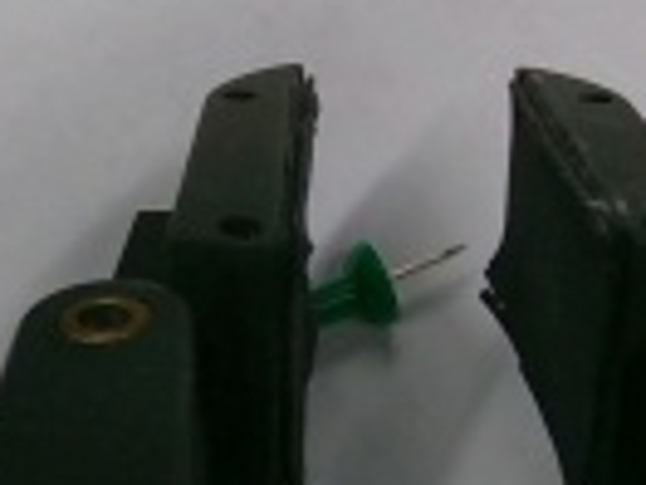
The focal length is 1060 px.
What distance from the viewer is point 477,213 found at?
0.121 meters

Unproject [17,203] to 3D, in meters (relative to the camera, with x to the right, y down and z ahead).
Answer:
(-0.033, -0.004, 0.115)

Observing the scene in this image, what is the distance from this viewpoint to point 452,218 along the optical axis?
0.120m

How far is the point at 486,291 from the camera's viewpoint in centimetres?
11.6

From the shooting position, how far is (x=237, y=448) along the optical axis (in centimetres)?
7.3

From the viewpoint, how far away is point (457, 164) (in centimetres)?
12.3

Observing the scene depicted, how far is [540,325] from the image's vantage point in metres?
0.090

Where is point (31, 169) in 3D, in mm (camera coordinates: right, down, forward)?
(-32, -8, 116)

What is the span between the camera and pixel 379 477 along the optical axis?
10.8cm

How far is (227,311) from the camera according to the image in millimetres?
73

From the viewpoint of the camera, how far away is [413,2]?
132 millimetres

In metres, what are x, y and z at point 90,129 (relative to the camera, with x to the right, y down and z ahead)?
(-0.026, -0.013, 0.119)
